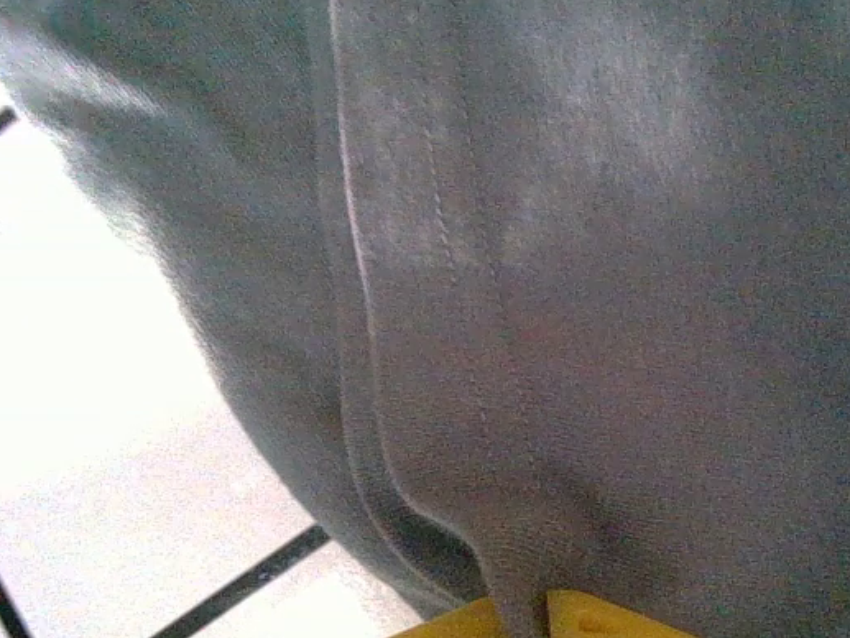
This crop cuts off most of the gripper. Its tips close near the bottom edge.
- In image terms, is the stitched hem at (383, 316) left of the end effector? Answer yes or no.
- Yes
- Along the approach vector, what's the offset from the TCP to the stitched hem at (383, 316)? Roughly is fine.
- ~3 centimeters
